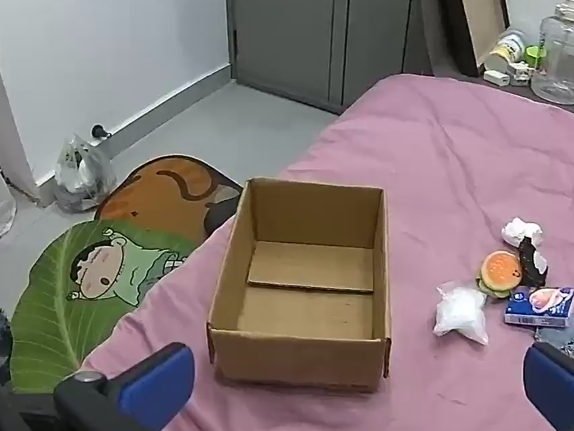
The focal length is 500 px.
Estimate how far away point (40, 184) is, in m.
1.225
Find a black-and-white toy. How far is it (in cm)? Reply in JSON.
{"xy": [533, 260], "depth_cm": 55.3}
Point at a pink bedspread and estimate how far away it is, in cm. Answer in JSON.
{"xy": [536, 182], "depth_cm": 71.3}
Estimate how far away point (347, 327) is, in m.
0.512
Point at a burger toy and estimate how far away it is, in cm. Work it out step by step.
Pixel: (499, 273)
Edge pixels: (482, 264), (520, 283)
Size in pixels = sqrt((520 - 482)**2 + (283 - 264)**2) = 42 px
True size ~ 4.8 cm
Depth = focal length * true size / size in pixels = 500 * 4.8 / 42 = 57.1 cm
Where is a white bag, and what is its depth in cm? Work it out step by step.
Pixel: (460, 312)
Edge pixels: (436, 312), (485, 317)
Size in pixels = sqrt((485 - 436)**2 + (317 - 312)**2) = 49 px
True size ~ 5.2 cm
Depth = focal length * true size / size in pixels = 500 * 5.2 / 49 = 53.1 cm
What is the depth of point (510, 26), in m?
1.278
